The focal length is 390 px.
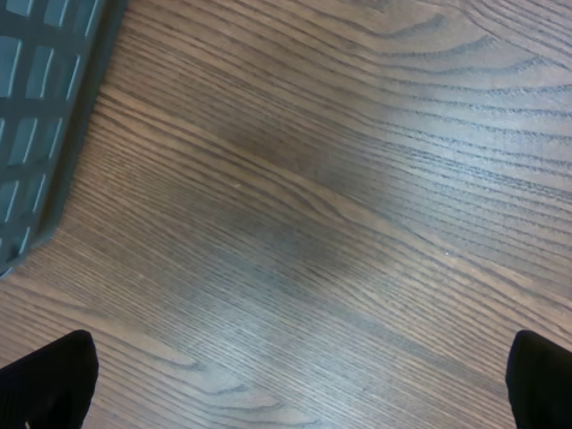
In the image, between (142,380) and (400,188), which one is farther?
(142,380)

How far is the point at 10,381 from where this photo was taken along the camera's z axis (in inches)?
2.78

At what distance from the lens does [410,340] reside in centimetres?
26.9

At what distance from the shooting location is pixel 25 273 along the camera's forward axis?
0.31 metres

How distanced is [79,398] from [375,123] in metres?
0.21

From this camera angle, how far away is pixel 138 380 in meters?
0.31

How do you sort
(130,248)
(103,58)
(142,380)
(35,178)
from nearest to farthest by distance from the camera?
(35,178) < (103,58) < (130,248) < (142,380)

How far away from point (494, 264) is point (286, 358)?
0.520 ft

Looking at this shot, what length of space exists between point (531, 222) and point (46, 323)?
1.190ft

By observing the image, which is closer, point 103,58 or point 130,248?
point 103,58

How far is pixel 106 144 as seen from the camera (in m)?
0.28

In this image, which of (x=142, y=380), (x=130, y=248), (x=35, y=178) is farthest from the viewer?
(x=142, y=380)

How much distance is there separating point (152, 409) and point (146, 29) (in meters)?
0.28

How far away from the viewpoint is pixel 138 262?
0.949 ft

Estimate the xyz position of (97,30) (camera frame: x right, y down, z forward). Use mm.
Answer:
(-112, -109, 234)

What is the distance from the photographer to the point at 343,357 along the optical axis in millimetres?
279

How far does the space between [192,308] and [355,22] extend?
0.22m

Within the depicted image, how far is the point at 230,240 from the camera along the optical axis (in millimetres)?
275

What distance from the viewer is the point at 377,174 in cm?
25.1

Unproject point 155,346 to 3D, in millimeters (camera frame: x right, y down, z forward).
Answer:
(-100, 102, 301)

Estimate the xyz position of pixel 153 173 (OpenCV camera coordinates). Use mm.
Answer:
(-92, -28, 274)

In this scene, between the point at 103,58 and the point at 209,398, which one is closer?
the point at 103,58
